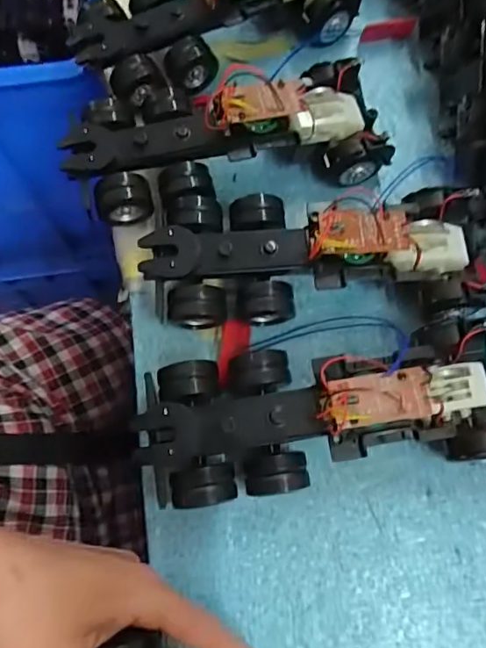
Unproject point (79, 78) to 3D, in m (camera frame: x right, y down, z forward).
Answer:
(-0.120, -0.179, 0.367)

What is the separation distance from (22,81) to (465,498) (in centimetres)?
40.3

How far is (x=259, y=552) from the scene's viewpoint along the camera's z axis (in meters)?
0.272

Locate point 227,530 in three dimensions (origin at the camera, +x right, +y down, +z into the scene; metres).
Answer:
(-0.008, 0.109, 0.274)

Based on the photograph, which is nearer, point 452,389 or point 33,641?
point 33,641

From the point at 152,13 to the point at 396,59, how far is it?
6.81 inches

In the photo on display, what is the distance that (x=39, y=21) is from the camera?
1.994ft

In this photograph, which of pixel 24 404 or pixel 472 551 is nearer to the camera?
pixel 472 551

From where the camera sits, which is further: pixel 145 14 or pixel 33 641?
pixel 145 14

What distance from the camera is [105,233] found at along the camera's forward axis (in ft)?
1.947

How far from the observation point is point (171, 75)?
0.328 metres

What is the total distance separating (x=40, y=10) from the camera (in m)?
0.626

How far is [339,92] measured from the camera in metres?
0.311

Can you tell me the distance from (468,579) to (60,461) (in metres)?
0.302

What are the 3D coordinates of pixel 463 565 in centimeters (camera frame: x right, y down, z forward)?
(11.5, 12.6, 27.5)

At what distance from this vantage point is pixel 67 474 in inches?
16.65

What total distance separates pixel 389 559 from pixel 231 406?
11.7 centimetres

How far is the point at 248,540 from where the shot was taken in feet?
0.896

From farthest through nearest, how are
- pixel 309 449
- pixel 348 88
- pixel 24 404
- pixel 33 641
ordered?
pixel 24 404 > pixel 348 88 > pixel 309 449 > pixel 33 641

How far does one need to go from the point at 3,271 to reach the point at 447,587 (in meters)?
0.609

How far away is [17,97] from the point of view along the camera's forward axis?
0.386m

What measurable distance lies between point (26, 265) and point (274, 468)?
525mm

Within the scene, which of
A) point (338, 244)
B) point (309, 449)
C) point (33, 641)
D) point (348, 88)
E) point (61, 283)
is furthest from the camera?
point (61, 283)
